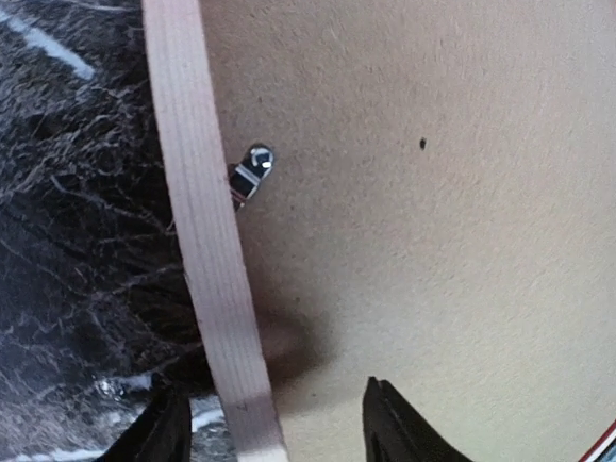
depth to the small metal clip seen at [247, 175]: 4 inches
wrist-cam TCP alignment to the small metal clip seen at [247, 175]: left: 0 inches; up: 2 inches
